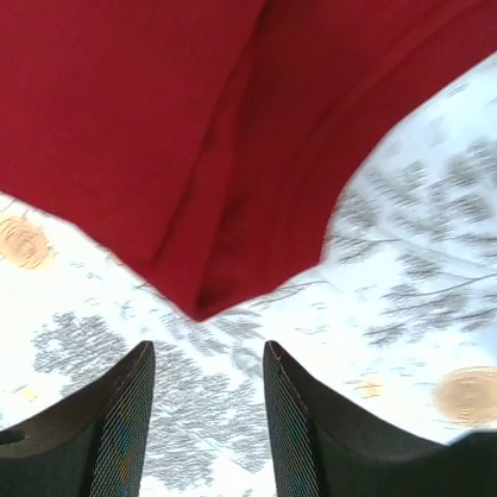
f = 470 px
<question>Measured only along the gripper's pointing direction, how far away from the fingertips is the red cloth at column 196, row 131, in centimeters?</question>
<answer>Something like 8.5 centimeters.</answer>
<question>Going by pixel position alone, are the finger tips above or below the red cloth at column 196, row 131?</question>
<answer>In the image, the finger tips are below the red cloth at column 196, row 131.</answer>
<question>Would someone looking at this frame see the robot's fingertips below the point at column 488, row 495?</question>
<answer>No.</answer>
